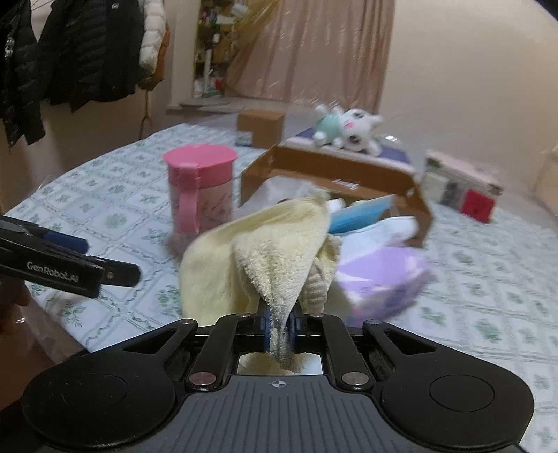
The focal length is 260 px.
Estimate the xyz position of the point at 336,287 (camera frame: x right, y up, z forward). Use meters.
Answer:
(0.053, -0.042, 0.230)

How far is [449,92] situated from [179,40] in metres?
1.819

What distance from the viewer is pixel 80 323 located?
217 millimetres

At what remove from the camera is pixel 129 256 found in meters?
0.317

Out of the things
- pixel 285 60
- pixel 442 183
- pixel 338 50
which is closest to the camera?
pixel 442 183

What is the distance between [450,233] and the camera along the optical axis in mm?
458

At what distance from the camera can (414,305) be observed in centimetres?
29.2

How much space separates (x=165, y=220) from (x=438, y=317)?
427 mm

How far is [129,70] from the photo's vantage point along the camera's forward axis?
0.849 meters

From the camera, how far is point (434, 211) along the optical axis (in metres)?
0.533

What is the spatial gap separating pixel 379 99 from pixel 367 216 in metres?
1.308

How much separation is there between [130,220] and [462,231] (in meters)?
0.655

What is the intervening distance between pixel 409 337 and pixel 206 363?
6.4cm

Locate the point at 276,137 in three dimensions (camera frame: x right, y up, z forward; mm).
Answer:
(-4, 318, 760)

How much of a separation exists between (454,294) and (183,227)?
37.7 cm

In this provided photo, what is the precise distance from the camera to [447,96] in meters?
1.061

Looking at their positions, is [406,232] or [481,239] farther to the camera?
[481,239]

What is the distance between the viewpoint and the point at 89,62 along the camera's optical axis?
2.187ft

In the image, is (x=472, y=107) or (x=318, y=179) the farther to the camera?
(x=472, y=107)

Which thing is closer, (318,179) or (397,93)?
(318,179)

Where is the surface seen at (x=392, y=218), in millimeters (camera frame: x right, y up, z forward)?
(135, 27, 288)

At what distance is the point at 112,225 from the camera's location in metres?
0.368

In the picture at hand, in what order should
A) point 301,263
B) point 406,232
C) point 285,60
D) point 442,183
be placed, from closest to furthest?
point 301,263 → point 406,232 → point 442,183 → point 285,60
